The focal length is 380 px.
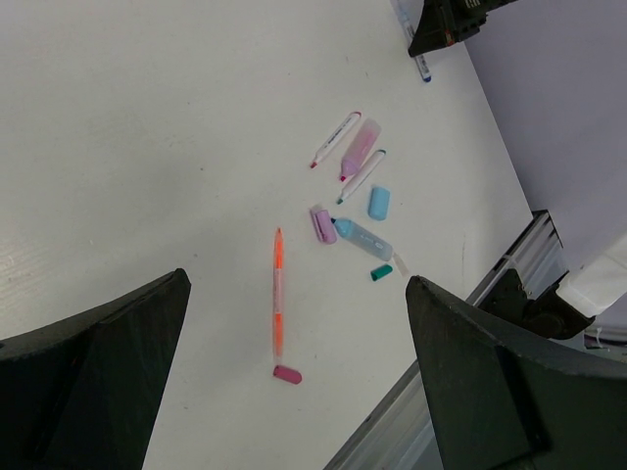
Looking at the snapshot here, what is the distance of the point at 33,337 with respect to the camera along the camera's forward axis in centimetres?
8.6

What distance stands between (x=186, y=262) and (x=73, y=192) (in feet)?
0.371

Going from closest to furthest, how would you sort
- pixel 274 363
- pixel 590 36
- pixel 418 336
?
pixel 418 336
pixel 274 363
pixel 590 36

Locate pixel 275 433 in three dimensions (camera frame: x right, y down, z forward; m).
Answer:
(-0.038, 0.207, 0.403)

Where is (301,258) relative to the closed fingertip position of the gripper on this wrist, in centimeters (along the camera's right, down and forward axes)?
(-0.7, 0.6, 29.2)

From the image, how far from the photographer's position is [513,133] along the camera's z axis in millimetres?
739

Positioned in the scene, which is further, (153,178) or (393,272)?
(393,272)

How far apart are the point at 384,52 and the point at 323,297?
366 mm

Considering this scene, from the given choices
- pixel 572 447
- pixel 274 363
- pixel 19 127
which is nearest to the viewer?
pixel 572 447

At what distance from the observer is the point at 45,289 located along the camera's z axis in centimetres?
30.5

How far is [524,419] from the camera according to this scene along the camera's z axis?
0.222 ft

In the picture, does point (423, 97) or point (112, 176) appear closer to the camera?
point (112, 176)

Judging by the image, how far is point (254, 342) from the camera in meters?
0.400

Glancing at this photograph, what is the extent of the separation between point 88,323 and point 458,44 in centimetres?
74.1

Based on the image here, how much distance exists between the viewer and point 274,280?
16.43 inches

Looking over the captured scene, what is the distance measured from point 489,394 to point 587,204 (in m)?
0.802

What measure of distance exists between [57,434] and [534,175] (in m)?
0.855

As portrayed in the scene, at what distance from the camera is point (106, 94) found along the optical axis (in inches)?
13.58

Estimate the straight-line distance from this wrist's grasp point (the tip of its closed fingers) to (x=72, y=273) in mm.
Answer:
256

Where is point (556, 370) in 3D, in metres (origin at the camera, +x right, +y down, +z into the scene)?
(0.040, 0.022, 0.062)

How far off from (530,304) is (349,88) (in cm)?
40.5

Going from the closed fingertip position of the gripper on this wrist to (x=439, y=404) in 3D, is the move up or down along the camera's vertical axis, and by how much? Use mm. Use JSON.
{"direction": "down", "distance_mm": 32}

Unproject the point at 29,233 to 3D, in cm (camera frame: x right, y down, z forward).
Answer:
(-22.6, -0.3, 30.3)

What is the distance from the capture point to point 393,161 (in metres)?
0.541

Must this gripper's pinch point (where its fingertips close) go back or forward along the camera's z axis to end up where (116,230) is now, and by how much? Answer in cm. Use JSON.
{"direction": "forward", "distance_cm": 18.9}

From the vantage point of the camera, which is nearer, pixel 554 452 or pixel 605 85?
pixel 554 452

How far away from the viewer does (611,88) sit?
23.69 inches
